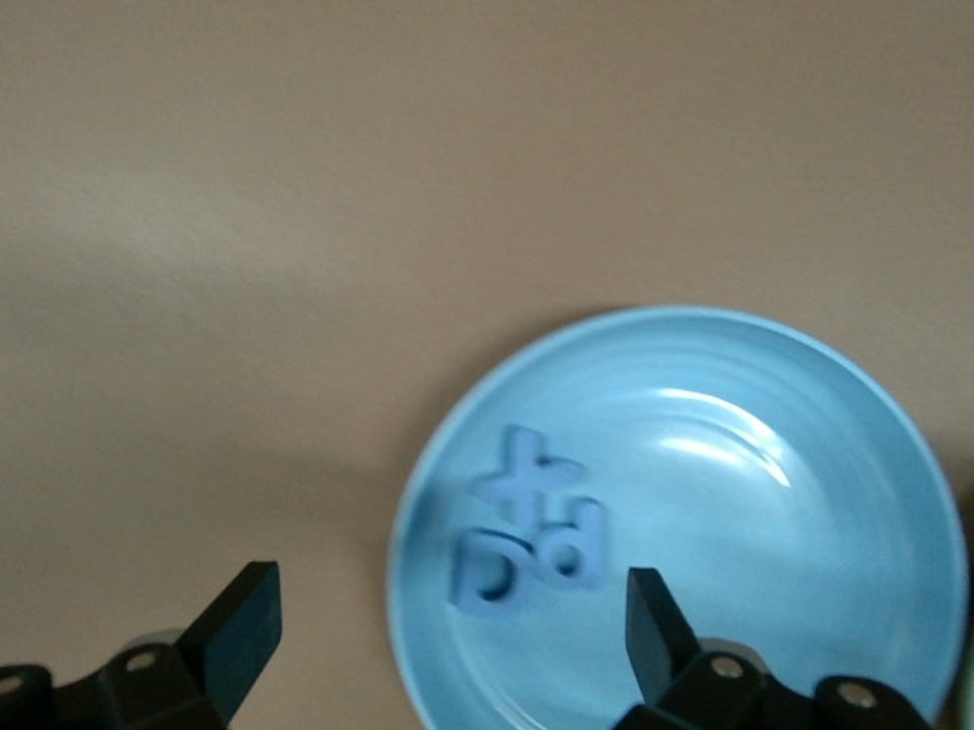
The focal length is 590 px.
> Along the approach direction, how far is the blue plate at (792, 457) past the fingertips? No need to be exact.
6 centimeters
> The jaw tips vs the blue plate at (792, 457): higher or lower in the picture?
lower
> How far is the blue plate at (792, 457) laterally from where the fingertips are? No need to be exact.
right 12 centimeters
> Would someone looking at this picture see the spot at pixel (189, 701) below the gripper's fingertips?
yes
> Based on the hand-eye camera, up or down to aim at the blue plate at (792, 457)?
up
